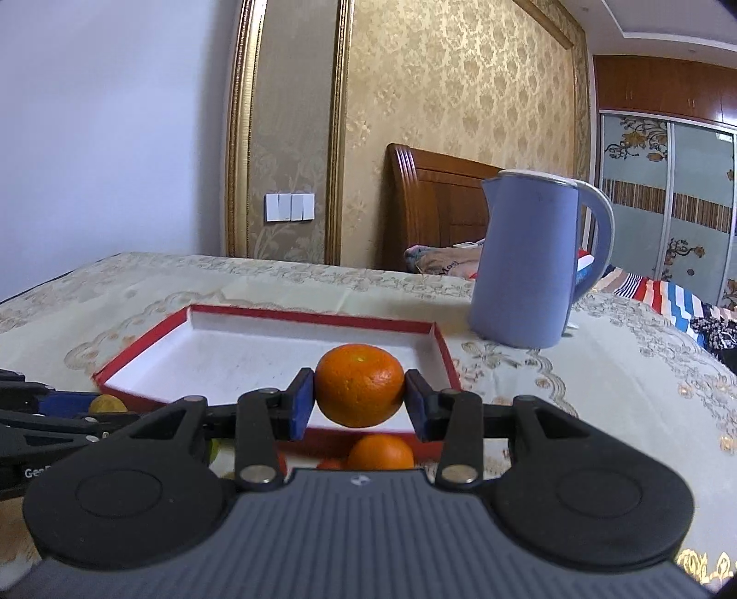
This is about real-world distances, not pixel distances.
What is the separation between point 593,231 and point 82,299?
12.170 feet

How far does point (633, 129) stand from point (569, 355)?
345.8 centimetres

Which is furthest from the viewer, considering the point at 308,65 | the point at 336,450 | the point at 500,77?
the point at 500,77

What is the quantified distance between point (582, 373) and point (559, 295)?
0.112 m

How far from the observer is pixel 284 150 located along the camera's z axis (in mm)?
1033

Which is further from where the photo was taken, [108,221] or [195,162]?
[195,162]

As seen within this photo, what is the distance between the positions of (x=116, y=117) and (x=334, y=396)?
3.712ft

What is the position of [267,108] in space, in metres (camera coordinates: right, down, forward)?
(-0.294, -0.590, 0.957)

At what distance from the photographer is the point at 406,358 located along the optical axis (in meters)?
0.389

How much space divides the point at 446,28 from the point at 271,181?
1.189 meters

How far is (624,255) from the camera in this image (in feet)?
8.704

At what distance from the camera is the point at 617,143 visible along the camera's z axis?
8.084 ft

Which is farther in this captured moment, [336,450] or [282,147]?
[282,147]

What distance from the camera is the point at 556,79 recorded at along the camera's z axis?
6.157ft

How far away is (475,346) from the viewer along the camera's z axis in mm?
423

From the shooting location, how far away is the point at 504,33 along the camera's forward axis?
1.478 meters

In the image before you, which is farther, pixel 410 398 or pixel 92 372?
pixel 92 372

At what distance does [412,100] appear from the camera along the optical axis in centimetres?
129.8

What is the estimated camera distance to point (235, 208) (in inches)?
38.96

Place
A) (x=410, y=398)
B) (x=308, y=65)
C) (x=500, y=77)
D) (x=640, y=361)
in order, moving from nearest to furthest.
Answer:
1. (x=410, y=398)
2. (x=640, y=361)
3. (x=308, y=65)
4. (x=500, y=77)

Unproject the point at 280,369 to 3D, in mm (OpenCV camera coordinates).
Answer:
(-83, 80, 352)

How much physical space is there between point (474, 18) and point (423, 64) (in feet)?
1.906

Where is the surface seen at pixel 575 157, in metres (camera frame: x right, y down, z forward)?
(1.757, -1.106, 2.233)
